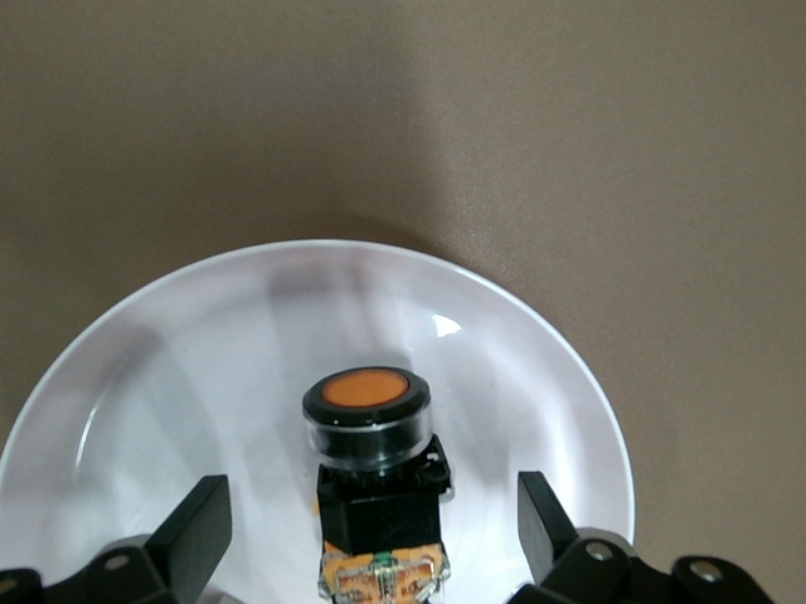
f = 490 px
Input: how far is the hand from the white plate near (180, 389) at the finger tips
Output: Straight-line range from the fingertips to the white plate: 6.9 centimetres.
